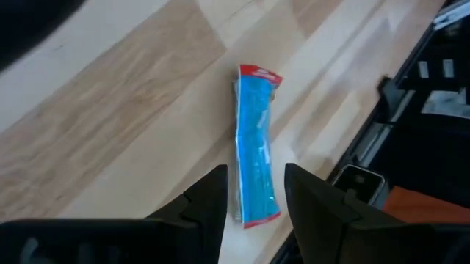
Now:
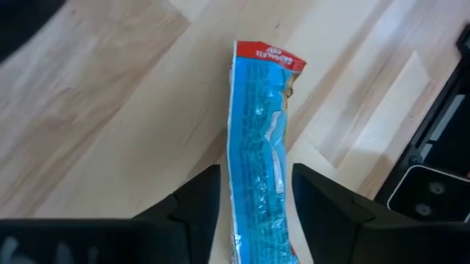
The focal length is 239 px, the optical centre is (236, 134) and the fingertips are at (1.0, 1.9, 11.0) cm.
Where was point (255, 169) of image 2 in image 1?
[252, 147]
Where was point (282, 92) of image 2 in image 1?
[269, 97]
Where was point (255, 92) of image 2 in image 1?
[253, 98]
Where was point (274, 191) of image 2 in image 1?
[264, 162]
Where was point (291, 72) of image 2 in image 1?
[274, 85]
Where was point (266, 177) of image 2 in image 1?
[259, 152]
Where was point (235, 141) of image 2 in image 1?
[241, 128]
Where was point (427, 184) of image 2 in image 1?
[354, 176]
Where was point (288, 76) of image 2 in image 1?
[272, 87]
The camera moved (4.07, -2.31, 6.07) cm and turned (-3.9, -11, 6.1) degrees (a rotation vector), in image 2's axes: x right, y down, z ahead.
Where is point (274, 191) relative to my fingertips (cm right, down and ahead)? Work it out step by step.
Match in image 1: (264, 162)
Lens distortion: small
Corrected for the turn = (264, 162) rotated by (3.9, 11, -6.1) degrees = (314, 141)
Disparity in y = 141 - 191 = -50 px
Pixels from centre = 141 - 134 = 7 px
Depth = (focal length * move down - pixels from centre * move ahead) / disparity = (239 * (-2.31) - 7 * 6.07) / (-50) = (-552.09 - 42.49) / (-50) = -594.58 / (-50) = 11.9 cm
Right of the camera = (x - centre x) * depth / focal length = (274 - 236) * 11.9 / 239 = 1.9 cm
Down from the camera = (y - centre y) * depth / focal length = (191 - 134) * 11.9 / 239 = 2.8 cm
Offset = (right, down, depth) - fingertips = (1.9, 2.8, 11.9) - (1.0, 1.9, 11.0) = (0.9, 0.9, 0.9) cm
Is that point where the fingertips would close? maybe
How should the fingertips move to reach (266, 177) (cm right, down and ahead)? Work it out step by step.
Match in image 1: (259, 152)
Lens distortion: small
Corrected for the turn = (259, 152) rotated by (3.9, 11, -6.1) degrees = (308, 131)
Disparity in y = 131 - 177 = -46 px
Pixels from centre = 131 - 134 = -3 px
Depth = (focal length * move down - pixels from centre * move ahead) / disparity = (239 * (-2.31) - (-3) * 6.07) / (-46) = (-552.09 - (-18.21)) / (-46) = -533.88 / (-46) = 11.6 cm
Right of the camera = (x - centre x) * depth / focal length = (266 - 236) * 11.6 / 239 = 1.5 cm
Down from the camera = (y - centre y) * depth / focal length = (177 - 134) * 11.6 / 239 = 2.1 cm
Offset = (right, down, depth) - fingertips = (1.5, 2.1, 11.6) - (1.0, 1.9, 11.0) = (0.5, 0.2, 0.6) cm
Is that point where the fingertips would close? maybe
